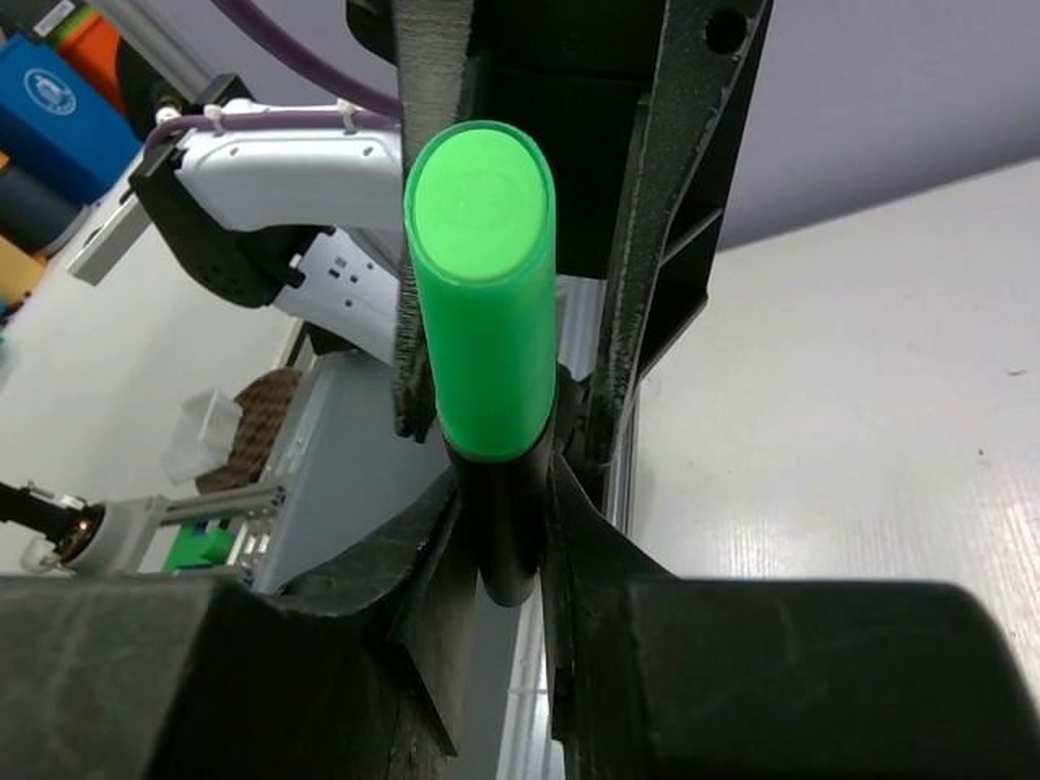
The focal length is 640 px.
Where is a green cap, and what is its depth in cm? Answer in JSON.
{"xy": [478, 194], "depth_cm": 6.3}
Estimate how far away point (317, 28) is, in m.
0.590
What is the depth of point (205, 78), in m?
0.635
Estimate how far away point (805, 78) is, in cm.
57.8
